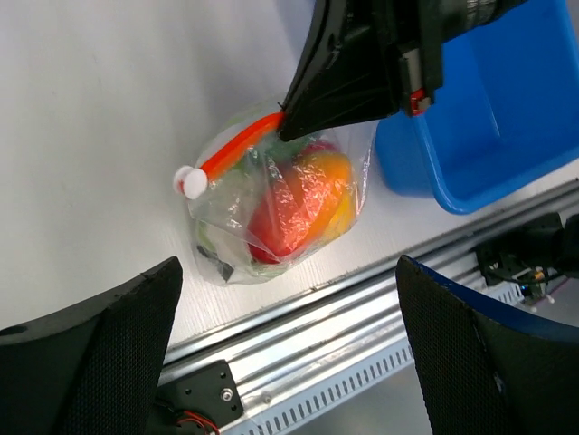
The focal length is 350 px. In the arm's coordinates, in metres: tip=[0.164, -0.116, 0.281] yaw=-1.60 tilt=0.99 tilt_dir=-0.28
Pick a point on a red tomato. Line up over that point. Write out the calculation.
Red tomato: pixel (282, 215)
Where the gripper would land: (227, 247)
Gap right in the image: about 0.032 m
Gap up in the image: about 0.024 m
Image right, in the arm's axes = (cos(yaw), sin(yaw)) = (cos(-1.60), sin(-1.60)) = (-0.029, -1.000)
Image up, in the arm's axes = (-sin(yaw), cos(yaw)) = (1.000, -0.029)
Move = gap right * image right + gap up * image up = 0.032 * (-0.029, -1.000) + 0.024 * (1.000, -0.029) = (0.023, -0.033) m
Target = tip + move = (0.164, -0.116) + (0.023, -0.033) = (0.187, -0.149) m
Distance to move = sqrt(0.023^2 + (-0.033)^2) = 0.040 m
Lined up before moving (within 0.02 m)? 0.040 >= 0.02, so no
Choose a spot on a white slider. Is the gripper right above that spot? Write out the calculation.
White slider: pixel (191, 182)
Where the gripper would land: (227, 247)
Gap right in the image: about -0.035 m
Gap up in the image: about 0.038 m
Image right, in the arm's axes = (cos(yaw), sin(yaw)) = (cos(-1.60), sin(-1.60)) = (-0.029, -1.000)
Image up, in the arm's axes = (-sin(yaw), cos(yaw)) = (1.000, -0.029)
Move = gap right * image right + gap up * image up = -0.035 * (-0.029, -1.000) + 0.038 * (1.000, -0.029) = (0.039, 0.034) m
Target = tip + move = (0.164, -0.116) + (0.039, 0.034) = (0.203, -0.082) m
Distance to move = sqrt(0.039^2 + 0.034^2) = 0.052 m
Lined up (within 0.02 m)? 0.052 >= 0.02, so no
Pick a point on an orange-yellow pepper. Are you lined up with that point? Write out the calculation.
Orange-yellow pepper: pixel (331, 178)
Where the gripper would land: (227, 247)
Gap right in the image: about 0.071 m
Gap up in the image: about 0.052 m
Image right, in the arm's axes = (cos(yaw), sin(yaw)) = (cos(-1.60), sin(-1.60)) = (-0.029, -1.000)
Image up, in the arm's axes = (-sin(yaw), cos(yaw)) = (1.000, -0.029)
Move = gap right * image right + gap up * image up = 0.071 * (-0.029, -1.000) + 0.052 * (1.000, -0.029) = (0.050, -0.073) m
Target = tip + move = (0.164, -0.116) + (0.050, -0.073) = (0.214, -0.189) m
Distance to move = sqrt(0.050^2 + (-0.073)^2) = 0.088 m
Lined up (within 0.02 m)? 0.088 >= 0.02, so no
